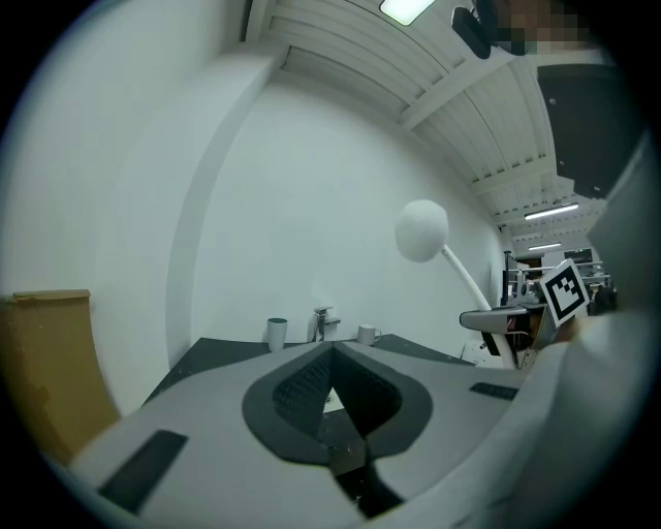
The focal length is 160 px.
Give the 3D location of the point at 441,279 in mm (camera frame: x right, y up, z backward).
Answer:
(977, -132, -1222)

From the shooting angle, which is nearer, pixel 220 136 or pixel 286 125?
pixel 220 136

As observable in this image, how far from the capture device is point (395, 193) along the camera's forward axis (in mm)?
1040

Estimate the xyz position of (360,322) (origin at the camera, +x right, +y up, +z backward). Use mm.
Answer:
(172, -345, -883)

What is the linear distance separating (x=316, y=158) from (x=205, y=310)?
987 mm

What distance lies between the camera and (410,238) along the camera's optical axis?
23.4cm

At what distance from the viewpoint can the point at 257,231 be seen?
684mm

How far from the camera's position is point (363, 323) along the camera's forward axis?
2.917ft

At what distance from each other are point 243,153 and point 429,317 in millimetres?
1701

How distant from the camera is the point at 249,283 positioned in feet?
2.173

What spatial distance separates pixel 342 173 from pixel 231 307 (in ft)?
3.122

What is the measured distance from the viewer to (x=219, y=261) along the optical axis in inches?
24.00

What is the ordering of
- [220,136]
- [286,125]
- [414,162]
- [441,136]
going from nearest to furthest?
[220,136], [286,125], [414,162], [441,136]

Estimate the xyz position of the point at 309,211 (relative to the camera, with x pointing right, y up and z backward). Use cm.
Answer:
(-11.8, 28.0, -78.7)

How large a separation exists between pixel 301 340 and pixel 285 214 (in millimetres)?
643

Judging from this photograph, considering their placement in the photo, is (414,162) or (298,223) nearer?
(298,223)

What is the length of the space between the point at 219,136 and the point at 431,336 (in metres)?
1.920

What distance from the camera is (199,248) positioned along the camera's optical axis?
57.0 centimetres

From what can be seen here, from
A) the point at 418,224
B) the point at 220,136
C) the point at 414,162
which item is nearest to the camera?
the point at 418,224

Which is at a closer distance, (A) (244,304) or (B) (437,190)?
(A) (244,304)

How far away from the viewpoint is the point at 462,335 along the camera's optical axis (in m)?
1.421

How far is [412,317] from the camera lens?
1.051 meters

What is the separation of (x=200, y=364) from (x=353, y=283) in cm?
78.8
